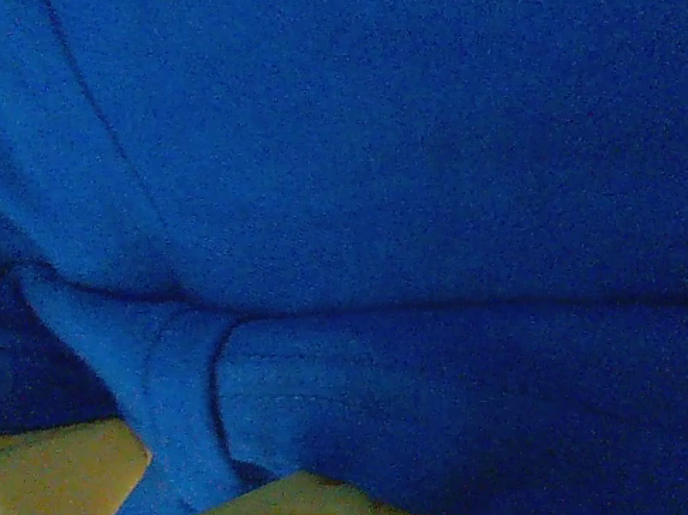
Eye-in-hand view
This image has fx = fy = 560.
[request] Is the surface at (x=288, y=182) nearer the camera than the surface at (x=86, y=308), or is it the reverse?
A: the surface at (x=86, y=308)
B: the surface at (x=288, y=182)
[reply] B: the surface at (x=288, y=182)
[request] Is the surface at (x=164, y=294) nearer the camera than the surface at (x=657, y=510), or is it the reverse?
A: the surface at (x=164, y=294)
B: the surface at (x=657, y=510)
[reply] B: the surface at (x=657, y=510)
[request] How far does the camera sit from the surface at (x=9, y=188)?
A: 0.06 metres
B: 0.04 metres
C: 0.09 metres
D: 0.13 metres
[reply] D: 0.13 metres
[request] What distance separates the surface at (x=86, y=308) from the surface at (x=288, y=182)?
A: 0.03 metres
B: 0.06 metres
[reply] B: 0.06 metres
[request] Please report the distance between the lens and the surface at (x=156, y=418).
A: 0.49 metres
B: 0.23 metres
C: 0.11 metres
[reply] C: 0.11 metres
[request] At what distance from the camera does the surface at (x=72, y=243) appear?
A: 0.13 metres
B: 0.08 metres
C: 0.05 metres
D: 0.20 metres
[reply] A: 0.13 metres
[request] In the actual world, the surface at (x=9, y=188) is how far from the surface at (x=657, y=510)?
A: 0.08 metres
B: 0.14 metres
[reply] B: 0.14 metres
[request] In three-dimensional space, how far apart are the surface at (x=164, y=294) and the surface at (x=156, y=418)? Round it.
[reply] 0.03 metres
